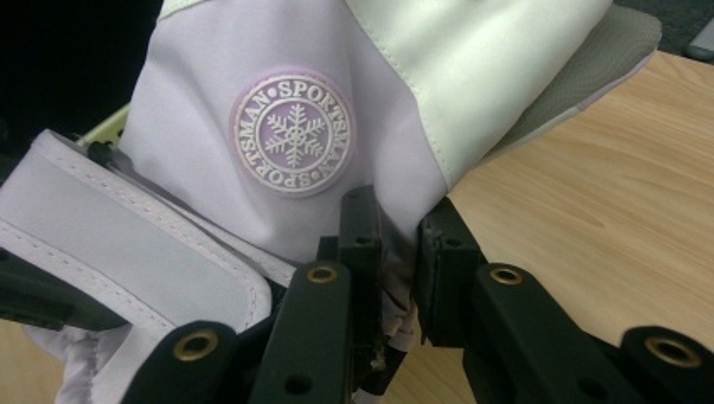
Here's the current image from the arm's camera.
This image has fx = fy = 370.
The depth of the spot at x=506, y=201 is 28 centimeters.
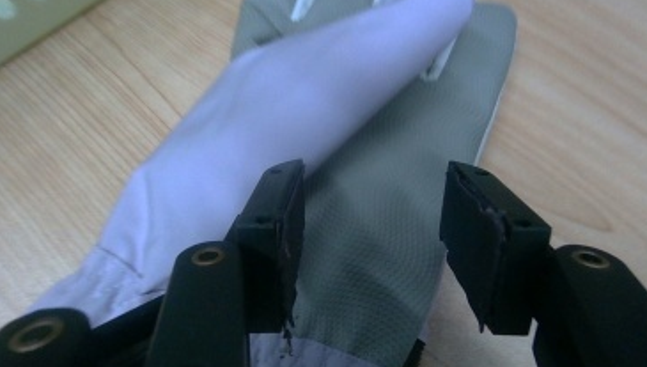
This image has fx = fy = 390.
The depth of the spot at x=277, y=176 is 9 centimeters.
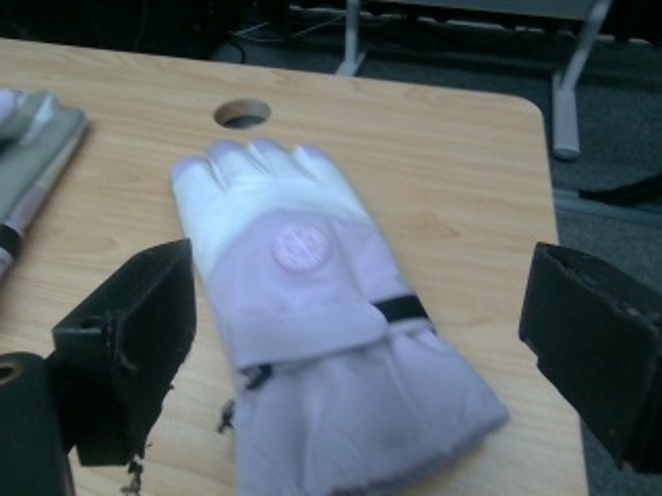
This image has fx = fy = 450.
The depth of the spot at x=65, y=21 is 121 centimeters.
